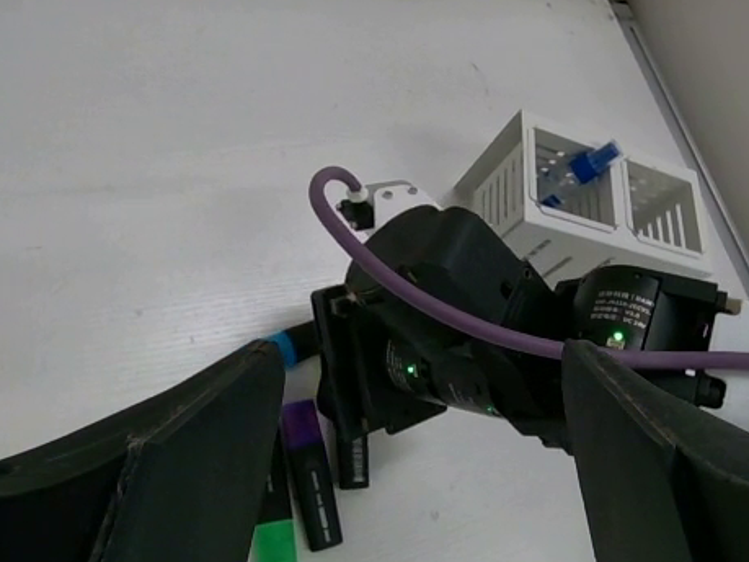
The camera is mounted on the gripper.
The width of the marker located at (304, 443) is 0.027 m.
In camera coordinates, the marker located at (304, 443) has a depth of 0.455 m.
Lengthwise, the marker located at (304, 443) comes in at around 0.102 m.
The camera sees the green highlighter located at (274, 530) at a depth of 0.425 m.
